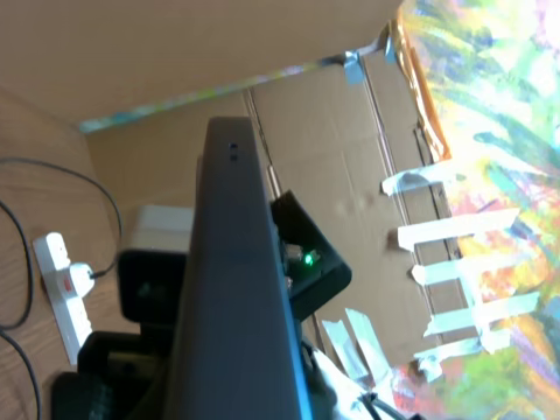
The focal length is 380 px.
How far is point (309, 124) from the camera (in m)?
0.978
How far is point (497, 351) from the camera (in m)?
0.961
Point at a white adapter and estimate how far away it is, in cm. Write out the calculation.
Pixel: (69, 281)
Opposite edges: (50, 302), (89, 290)
Size in the image = √((89 − 50)² + (302 − 290)²) = 41 px
Real size ≈ 6.2 cm
Distance from the camera = focal length × real size ÷ size in the image = 380 × 6.2 ÷ 41 = 57.5 cm
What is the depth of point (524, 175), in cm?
96.6
